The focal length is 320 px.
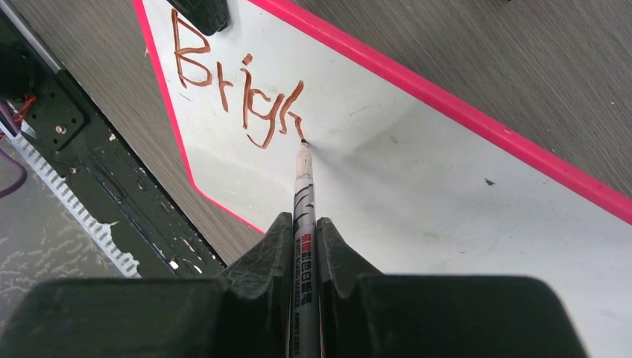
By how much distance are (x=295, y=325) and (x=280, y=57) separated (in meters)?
0.106

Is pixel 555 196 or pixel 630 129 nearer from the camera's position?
pixel 555 196

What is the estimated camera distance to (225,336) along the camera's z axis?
44 mm

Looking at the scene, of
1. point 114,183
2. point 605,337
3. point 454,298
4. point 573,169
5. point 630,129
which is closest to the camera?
point 454,298

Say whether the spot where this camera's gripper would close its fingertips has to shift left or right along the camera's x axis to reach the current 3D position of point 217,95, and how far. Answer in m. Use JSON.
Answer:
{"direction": "left", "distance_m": 0.052}

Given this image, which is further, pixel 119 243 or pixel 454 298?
pixel 119 243

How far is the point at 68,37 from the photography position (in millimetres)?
384

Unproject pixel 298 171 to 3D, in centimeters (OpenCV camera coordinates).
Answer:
(-0.7, -0.6, 16.1)

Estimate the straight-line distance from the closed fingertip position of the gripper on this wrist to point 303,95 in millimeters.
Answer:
59

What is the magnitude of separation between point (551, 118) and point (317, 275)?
0.322 metres

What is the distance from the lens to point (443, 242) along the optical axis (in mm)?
188

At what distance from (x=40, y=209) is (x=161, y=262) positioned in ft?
0.611

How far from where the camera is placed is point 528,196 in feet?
0.422

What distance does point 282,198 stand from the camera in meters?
0.259

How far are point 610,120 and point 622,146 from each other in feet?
0.094

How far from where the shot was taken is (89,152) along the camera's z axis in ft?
1.333

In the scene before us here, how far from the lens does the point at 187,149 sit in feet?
0.913

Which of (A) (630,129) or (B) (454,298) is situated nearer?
(B) (454,298)

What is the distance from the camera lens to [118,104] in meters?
0.389

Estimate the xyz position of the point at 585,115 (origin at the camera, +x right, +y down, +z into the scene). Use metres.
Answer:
(0.265, -0.065, 0.309)

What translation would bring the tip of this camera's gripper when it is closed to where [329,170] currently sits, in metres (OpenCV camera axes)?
(0.013, -0.025, 0.041)

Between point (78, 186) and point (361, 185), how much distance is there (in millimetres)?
407

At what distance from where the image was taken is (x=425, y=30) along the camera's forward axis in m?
0.319

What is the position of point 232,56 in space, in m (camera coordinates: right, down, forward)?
(-0.038, -0.060, 0.153)

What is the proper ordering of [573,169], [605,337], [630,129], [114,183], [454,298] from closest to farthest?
[454,298]
[573,169]
[605,337]
[630,129]
[114,183]

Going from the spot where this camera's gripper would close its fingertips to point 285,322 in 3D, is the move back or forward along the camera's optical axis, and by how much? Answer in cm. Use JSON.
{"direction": "back", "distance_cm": 5.1}

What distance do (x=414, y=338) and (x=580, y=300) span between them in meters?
0.189
